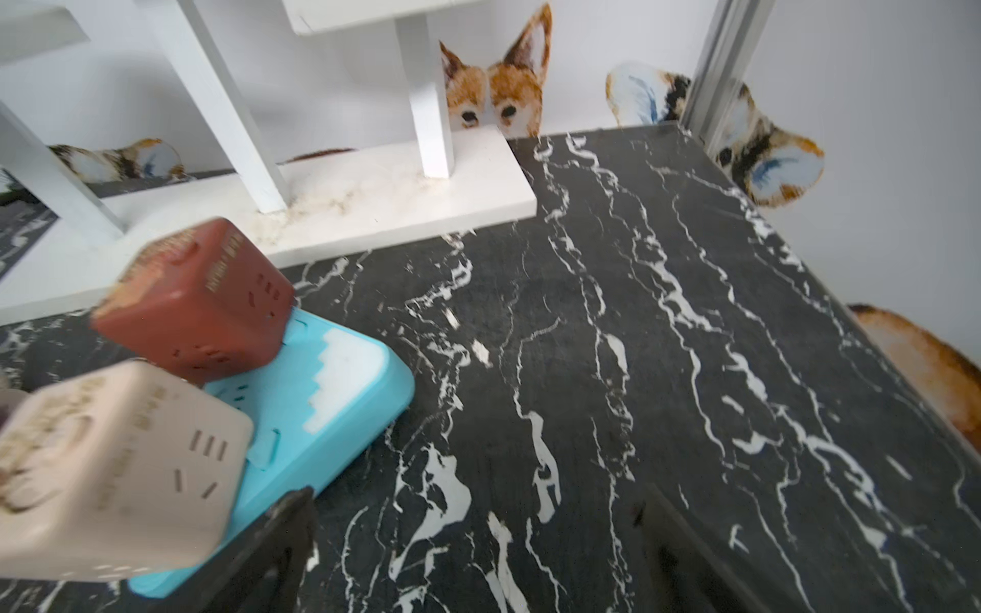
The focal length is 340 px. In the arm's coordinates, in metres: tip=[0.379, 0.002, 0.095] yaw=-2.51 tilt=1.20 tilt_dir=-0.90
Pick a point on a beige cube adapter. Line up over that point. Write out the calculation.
Beige cube adapter: pixel (106, 466)
Spot straight below the gripper: (494, 559)
Gap right in the image ≈ -0.116 m
Gap up in the image ≈ 0.011 m
Image right, in the arm's axes = (cos(yaw), sin(yaw)) = (cos(-2.51), sin(-2.51)) = (-0.807, -0.590)
Image up, in the arm's axes = (-sin(yaw), cos(yaw)) = (0.590, -0.807)
Move = gap right × image right + gap up × image up = -0.116 × (-0.807, -0.590) + 0.011 × (0.590, -0.807) = (0.100, 0.060) m
Goal = tip + move = (0.379, 0.002) + (0.100, 0.060) = (0.479, 0.062) m
Length of the move = √(0.100² + 0.060²) = 0.117 m
Lined up already (within 0.02 m)? 0.117 ≥ 0.02, so no
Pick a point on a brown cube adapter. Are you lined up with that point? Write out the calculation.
Brown cube adapter: pixel (197, 302)
Spot straight below the gripper: (494, 559)
Gap right in the image ≈ -0.127 m
Gap up in the image ≈ 0.078 m
Image right, in the arm's axes = (cos(yaw), sin(yaw)) = (cos(-2.51), sin(-2.51)) = (-0.807, -0.590)
Image up, in the arm's axes = (-sin(yaw), cos(yaw)) = (0.590, -0.807)
Move = gap right × image right + gap up × image up = -0.127 × (-0.807, -0.590) + 0.078 × (0.590, -0.807) = (0.149, 0.012) m
Goal = tip + move = (0.379, 0.002) + (0.149, 0.012) = (0.528, 0.014) m
Length of the move = √(0.149² + 0.012²) = 0.149 m
Lined up (within 0.02 m)? 0.149 ≥ 0.02, so no
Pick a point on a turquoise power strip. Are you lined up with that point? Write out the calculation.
Turquoise power strip: pixel (339, 403)
Spot straight below the gripper: (494, 559)
Gap right in the image ≈ -0.069 m
Gap up in the image ≈ 0.051 m
Image right, in the arm's axes = (cos(yaw), sin(yaw)) = (cos(-2.51), sin(-2.51)) = (-0.807, -0.590)
Image up, in the arm's axes = (-sin(yaw), cos(yaw)) = (0.590, -0.807)
Move = gap right × image right + gap up × image up = -0.069 × (-0.807, -0.590) + 0.051 × (0.590, -0.807) = (0.086, 0.000) m
Goal = tip + move = (0.379, 0.002) + (0.086, 0.000) = (0.465, 0.002) m
Length of the move = √(0.086² + 0.000²) = 0.086 m
Lined up (within 0.02 m)? 0.086 ≥ 0.02, so no
